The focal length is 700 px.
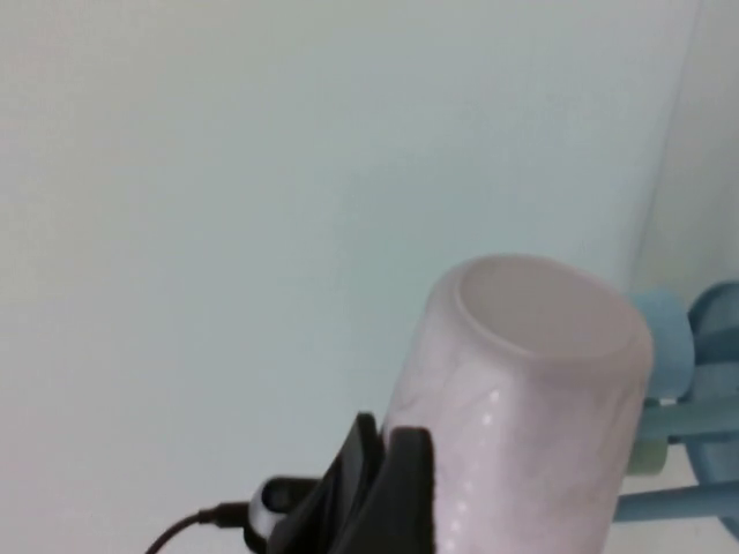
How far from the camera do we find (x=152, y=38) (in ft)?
1.373

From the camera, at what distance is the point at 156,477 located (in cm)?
50.3

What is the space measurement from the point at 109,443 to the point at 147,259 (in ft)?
0.449

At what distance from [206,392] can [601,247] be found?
1.013ft

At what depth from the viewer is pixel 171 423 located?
493 mm

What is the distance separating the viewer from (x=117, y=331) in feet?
1.531

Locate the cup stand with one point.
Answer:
(693, 433)

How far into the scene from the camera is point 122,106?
427 millimetres

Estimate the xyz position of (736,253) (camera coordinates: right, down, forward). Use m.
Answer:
(0.243, -0.020, 0.456)

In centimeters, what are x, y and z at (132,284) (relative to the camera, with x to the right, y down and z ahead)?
(-14.9, 0.0, 45.9)

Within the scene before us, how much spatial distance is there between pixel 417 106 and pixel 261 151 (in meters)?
0.109

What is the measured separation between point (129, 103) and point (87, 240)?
91 millimetres

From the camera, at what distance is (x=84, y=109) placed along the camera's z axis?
0.424 meters

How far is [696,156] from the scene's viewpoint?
0.483 metres

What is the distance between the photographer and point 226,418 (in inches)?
19.68
